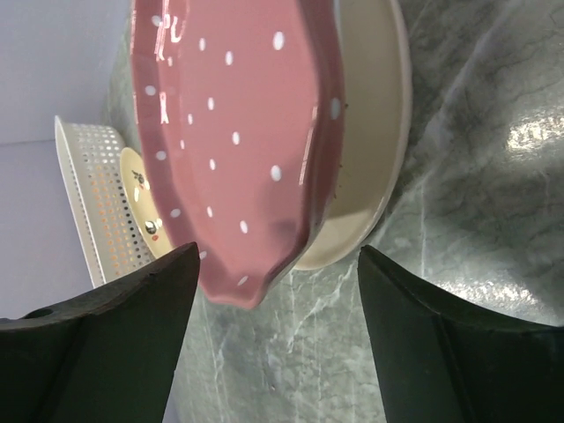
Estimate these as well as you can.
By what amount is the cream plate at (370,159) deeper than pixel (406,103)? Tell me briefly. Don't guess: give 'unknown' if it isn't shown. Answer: Around 1.0 inches, I think.
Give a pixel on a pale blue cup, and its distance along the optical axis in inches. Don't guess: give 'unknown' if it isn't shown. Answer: unknown
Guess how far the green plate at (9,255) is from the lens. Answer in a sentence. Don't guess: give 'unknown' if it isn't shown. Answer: unknown
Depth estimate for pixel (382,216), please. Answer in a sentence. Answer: The camera is 7.0 inches from pixel (382,216).
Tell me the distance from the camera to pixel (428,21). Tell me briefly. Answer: 5.4 inches, roughly.
